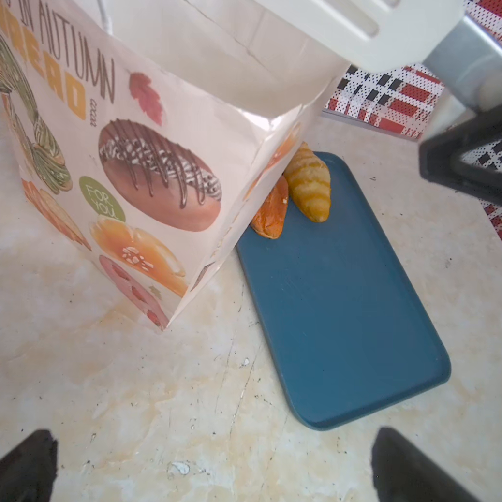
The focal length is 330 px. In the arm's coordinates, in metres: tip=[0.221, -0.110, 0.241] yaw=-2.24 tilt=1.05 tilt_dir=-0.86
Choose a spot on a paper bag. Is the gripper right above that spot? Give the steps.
Paper bag: pixel (166, 90)
Going straight down, the gripper lands at: (126, 471)
Error right in the image ≈ -0.025 m, ignoring height (the point only appears right of the landing spot because of the viewpoint)
Error up in the image ≈ 0.120 m
Image right, in the arm's axes = (cos(yaw), sin(yaw)) = (cos(-2.24), sin(-2.24)) = (-0.620, -0.784)
Image up, in the arm's axes = (-sin(yaw), cos(yaw)) = (0.784, -0.620)
Move = error right × image right + error up × image up = -0.025 × (-0.620, -0.784) + 0.120 × (0.784, -0.620) = (0.110, -0.055) m
New position = tip + move = (0.221, -0.110) + (0.110, -0.055) = (0.331, -0.165) m
Length of the move = √(0.110² + (-0.055)²) = 0.123 m
Lined up (within 0.02 m)? 0.123 ≥ 0.02, so no
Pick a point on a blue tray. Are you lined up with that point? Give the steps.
Blue tray: pixel (357, 347)
Going straight down, the gripper lands at: (126, 471)
Error right in the image ≈ 0.273 m
Error up in the image ≈ 0.125 m
Image right, in the arm's axes = (cos(yaw), sin(yaw)) = (cos(-2.24), sin(-2.24)) = (-0.620, -0.784)
Image up, in the arm's axes = (-sin(yaw), cos(yaw)) = (0.784, -0.620)
Move = error right × image right + error up × image up = 0.273 × (-0.620, -0.784) + 0.125 × (0.784, -0.620) = (-0.071, -0.292) m
New position = tip + move = (0.221, -0.110) + (-0.071, -0.292) = (0.150, -0.402) m
Length of the move = √((-0.071)² + (-0.292)²) = 0.301 m
Lined up (within 0.02 m)? 0.301 ≥ 0.02, so no
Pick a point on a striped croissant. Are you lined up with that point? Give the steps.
Striped croissant: pixel (305, 172)
Going straight down, the gripper lands at: (126, 471)
Error right in the image ≈ 0.206 m
Error up in the image ≈ 0.346 m
Image right, in the arm's axes = (cos(yaw), sin(yaw)) = (cos(-2.24), sin(-2.24)) = (-0.620, -0.784)
Image up, in the arm's axes = (-sin(yaw), cos(yaw)) = (0.784, -0.620)
Move = error right × image right + error up × image up = 0.206 × (-0.620, -0.784) + 0.346 × (0.784, -0.620) = (0.144, -0.376) m
New position = tip + move = (0.221, -0.110) + (0.144, -0.376) = (0.365, -0.486) m
Length of the move = √(0.144² + (-0.376)²) = 0.403 m
Lined up (within 0.02 m)? 0.403 ≥ 0.02, so no
